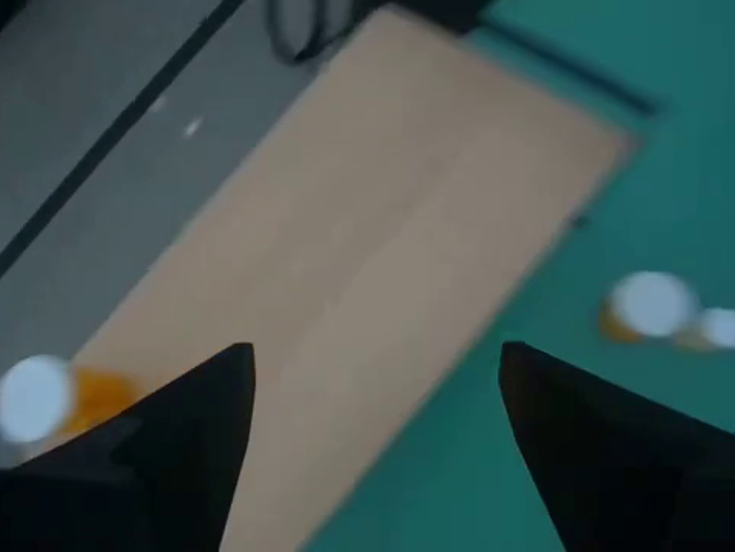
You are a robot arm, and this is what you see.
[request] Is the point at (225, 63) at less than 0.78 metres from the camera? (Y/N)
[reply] N
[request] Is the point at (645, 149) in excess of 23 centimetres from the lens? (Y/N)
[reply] Y
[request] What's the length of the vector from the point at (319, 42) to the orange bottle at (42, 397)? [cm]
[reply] 157.5 centimetres
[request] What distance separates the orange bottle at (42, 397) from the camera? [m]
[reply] 0.251 metres
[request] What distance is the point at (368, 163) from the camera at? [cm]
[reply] 32.9 centimetres
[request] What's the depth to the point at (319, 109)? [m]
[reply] 0.345 metres
